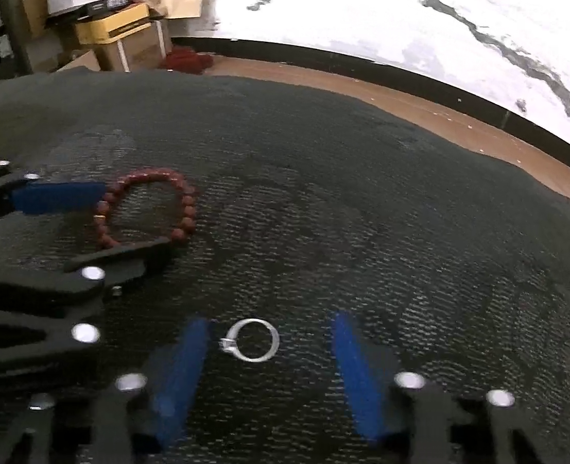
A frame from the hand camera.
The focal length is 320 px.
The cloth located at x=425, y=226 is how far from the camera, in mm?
Along the camera's viewing axis, the cloth located at x=425, y=226 is 162 mm out.

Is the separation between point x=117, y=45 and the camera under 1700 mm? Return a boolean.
True

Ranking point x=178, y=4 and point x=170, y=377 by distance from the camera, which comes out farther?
Between point x=178, y=4 and point x=170, y=377, the more distant from the lens is point x=178, y=4.

